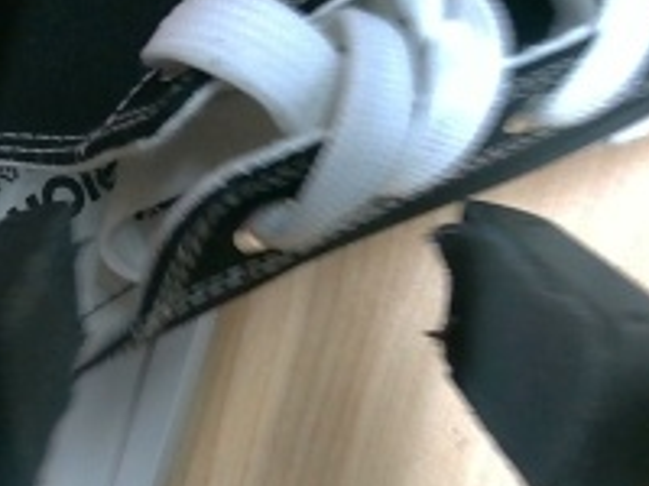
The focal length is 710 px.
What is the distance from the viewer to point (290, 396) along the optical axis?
0.560 ft

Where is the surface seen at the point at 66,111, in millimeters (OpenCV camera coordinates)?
(-46, -24, 122)

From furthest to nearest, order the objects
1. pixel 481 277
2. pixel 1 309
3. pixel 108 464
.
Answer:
pixel 108 464, pixel 481 277, pixel 1 309

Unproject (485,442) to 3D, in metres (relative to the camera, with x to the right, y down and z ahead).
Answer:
(0.036, 0.046, 0.168)

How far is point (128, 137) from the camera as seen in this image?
12.0 cm

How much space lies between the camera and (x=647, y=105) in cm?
12.9

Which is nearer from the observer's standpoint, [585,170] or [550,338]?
[550,338]

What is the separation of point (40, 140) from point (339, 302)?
0.267ft

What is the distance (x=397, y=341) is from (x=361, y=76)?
3.10 inches

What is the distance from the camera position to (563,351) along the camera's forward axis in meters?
0.08

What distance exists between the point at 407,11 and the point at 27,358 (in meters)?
0.08

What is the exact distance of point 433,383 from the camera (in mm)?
170

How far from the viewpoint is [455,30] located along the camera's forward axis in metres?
0.12

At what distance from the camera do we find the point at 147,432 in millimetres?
164

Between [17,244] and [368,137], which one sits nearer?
[17,244]

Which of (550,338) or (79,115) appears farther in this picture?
(79,115)

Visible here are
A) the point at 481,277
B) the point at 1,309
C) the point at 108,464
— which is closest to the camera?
the point at 1,309

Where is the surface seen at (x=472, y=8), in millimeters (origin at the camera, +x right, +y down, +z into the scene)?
(23, -38, 120)

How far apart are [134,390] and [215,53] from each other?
3.66 inches

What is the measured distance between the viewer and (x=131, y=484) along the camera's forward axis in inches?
6.40

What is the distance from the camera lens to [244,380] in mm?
172

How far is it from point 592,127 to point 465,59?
1.04 inches
